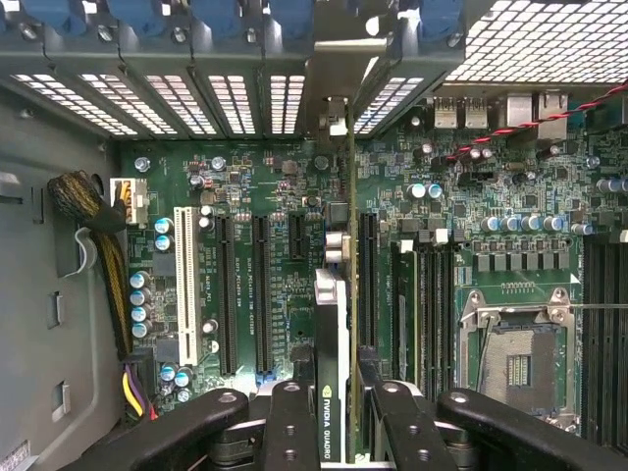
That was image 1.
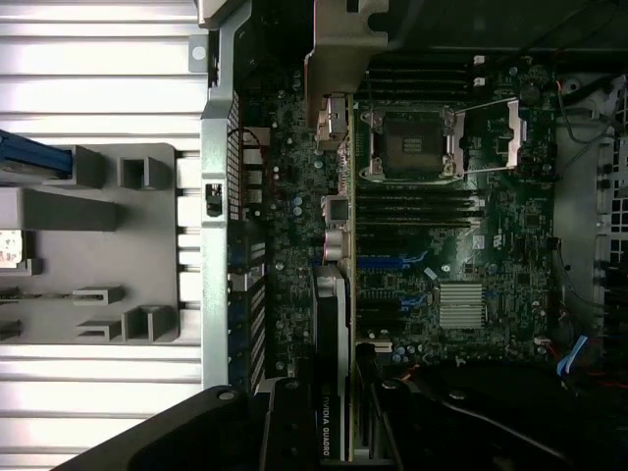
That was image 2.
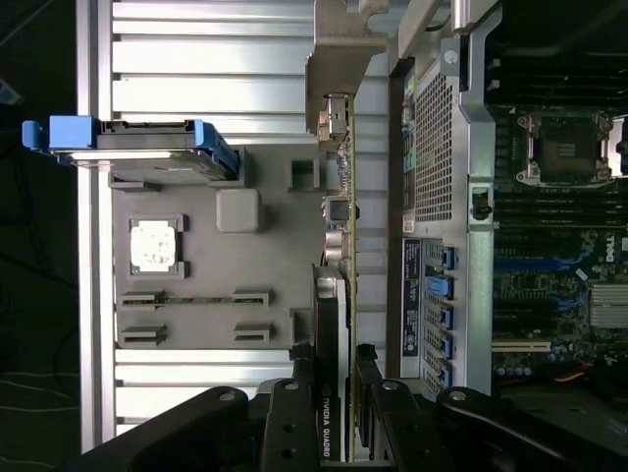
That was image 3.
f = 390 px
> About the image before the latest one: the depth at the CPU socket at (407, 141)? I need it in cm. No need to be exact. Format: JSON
{"answer_cm": 38}
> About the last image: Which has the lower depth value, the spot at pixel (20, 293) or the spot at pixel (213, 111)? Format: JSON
{"answer": "spot at pixel (213, 111)"}
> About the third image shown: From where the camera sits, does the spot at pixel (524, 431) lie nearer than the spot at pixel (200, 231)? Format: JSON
{"answer": true}
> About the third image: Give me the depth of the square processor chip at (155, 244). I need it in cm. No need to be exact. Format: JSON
{"answer_cm": 38}
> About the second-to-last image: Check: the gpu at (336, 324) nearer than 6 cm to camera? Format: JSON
{"answer": false}
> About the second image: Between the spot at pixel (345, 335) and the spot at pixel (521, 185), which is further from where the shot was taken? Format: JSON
{"answer": "spot at pixel (521, 185)"}
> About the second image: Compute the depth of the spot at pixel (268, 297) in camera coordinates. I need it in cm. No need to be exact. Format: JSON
{"answer_cm": 39}
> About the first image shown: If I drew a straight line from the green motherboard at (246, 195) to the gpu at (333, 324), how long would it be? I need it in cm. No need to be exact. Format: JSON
{"answer_cm": 11}
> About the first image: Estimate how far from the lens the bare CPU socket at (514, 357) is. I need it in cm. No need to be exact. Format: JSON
{"answer_cm": 24}
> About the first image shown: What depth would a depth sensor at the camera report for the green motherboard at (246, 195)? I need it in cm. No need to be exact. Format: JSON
{"answer_cm": 22}
